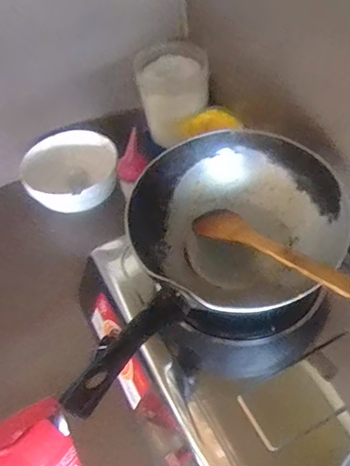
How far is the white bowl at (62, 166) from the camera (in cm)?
88.0
